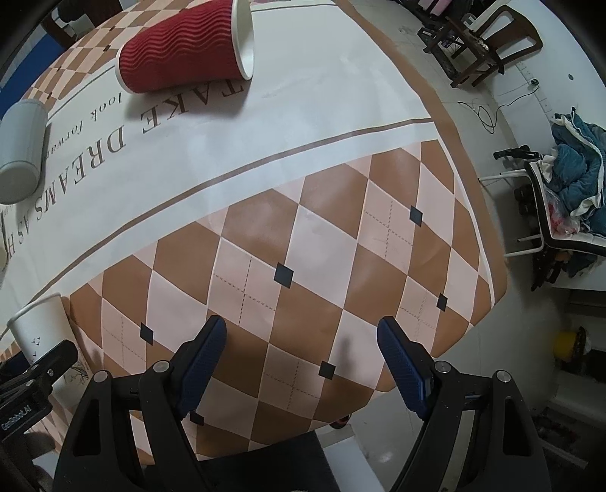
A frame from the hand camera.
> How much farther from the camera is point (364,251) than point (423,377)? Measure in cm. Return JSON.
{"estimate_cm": 11.2}
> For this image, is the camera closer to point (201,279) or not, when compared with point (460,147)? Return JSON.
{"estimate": true}
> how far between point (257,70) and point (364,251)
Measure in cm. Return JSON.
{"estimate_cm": 19.3}
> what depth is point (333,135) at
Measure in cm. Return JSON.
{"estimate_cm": 17.4}
